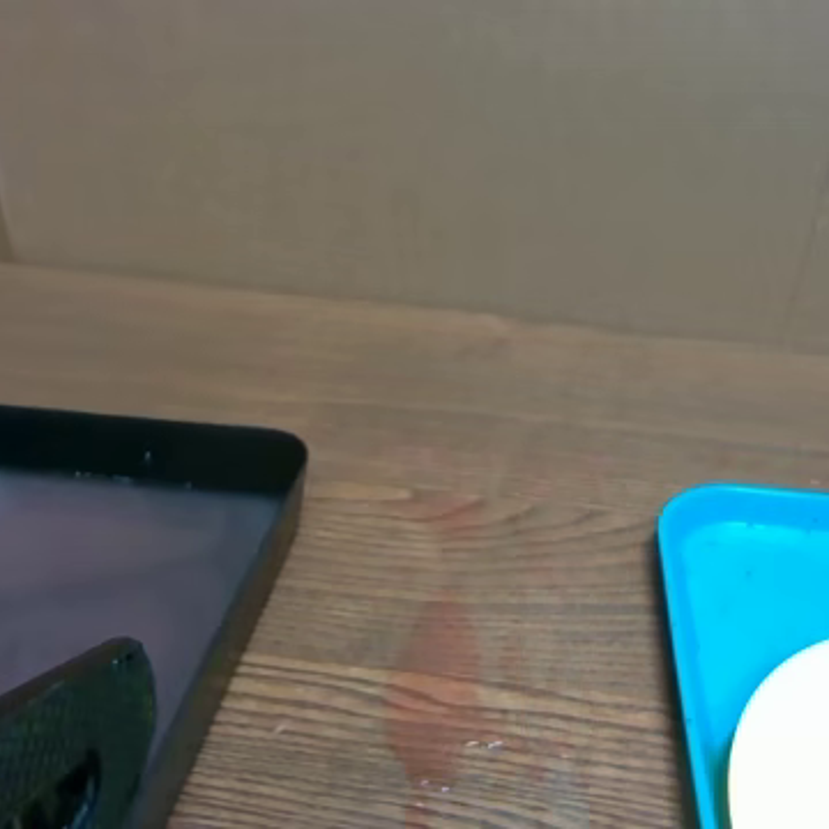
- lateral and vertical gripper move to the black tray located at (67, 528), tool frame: 21 centimetres left / 13 centimetres down
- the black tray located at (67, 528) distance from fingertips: 33 centimetres
